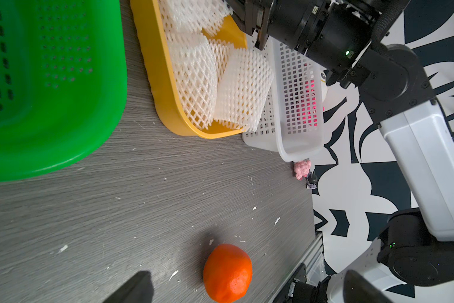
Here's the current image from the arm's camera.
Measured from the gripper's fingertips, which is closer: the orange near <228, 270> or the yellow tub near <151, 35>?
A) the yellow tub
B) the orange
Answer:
B
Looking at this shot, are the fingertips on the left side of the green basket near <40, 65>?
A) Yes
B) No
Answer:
B
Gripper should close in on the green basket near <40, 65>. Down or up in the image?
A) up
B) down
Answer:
A
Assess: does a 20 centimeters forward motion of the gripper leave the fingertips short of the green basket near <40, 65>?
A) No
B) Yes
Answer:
A
